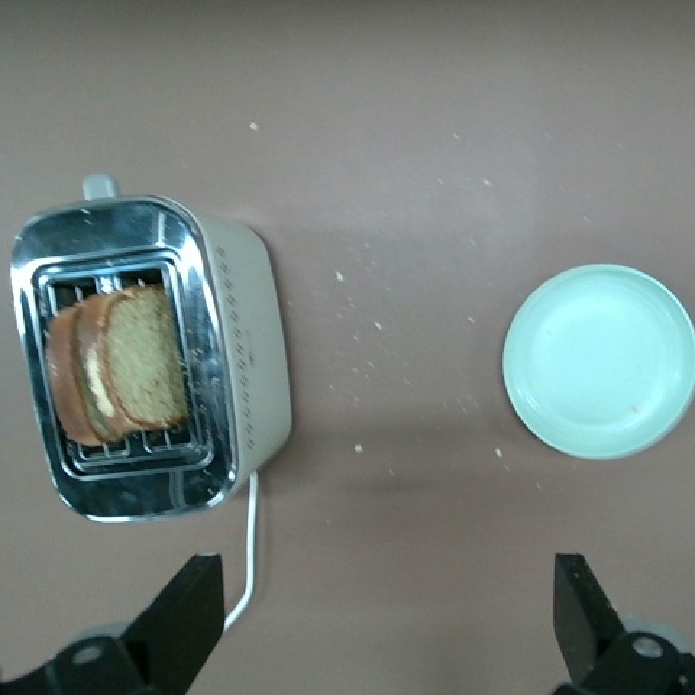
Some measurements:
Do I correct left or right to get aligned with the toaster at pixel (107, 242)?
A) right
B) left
B
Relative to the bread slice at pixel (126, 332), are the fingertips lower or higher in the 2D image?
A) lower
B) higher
A
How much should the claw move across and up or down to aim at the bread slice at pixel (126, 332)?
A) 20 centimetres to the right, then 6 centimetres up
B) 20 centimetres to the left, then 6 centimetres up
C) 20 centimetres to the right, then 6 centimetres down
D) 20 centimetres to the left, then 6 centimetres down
B
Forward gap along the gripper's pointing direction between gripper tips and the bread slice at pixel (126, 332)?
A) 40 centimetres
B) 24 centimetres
B
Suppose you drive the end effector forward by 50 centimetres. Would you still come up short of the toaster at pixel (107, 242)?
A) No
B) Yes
A
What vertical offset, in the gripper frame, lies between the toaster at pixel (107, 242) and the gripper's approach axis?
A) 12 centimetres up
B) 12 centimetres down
A
